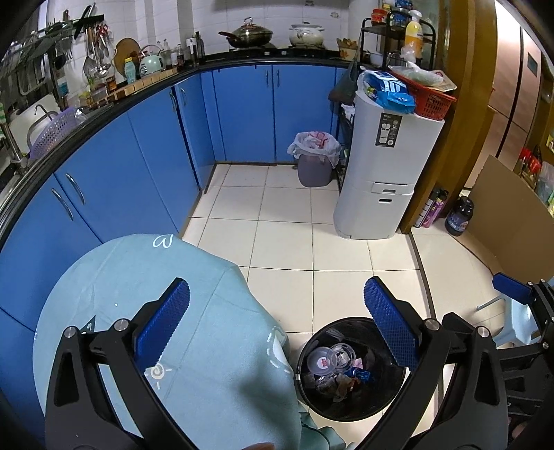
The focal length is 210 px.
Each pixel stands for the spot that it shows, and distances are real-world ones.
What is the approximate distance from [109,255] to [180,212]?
2.604 ft

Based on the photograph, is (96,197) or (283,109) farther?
(283,109)

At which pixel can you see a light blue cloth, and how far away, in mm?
[194, 312], 260 mm

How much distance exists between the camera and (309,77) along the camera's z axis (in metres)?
1.034

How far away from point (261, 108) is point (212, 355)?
1.333 metres

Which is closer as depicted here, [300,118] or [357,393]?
[357,393]

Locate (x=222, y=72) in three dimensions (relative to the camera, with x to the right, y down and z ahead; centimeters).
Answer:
(-32.8, -91.3, 103.4)

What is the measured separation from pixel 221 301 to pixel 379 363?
0.446 metres

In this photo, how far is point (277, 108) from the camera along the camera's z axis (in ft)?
3.963

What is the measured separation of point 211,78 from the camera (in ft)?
3.496

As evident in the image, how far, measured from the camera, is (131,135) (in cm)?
61.4

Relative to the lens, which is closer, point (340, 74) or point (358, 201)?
point (358, 201)

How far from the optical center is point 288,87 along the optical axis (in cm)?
109.2

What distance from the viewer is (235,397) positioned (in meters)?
0.183

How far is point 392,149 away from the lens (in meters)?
0.683

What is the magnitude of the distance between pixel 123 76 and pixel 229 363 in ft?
5.385

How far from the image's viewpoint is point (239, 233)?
1128 millimetres

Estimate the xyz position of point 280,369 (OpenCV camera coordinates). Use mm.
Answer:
(6, 173, 209)
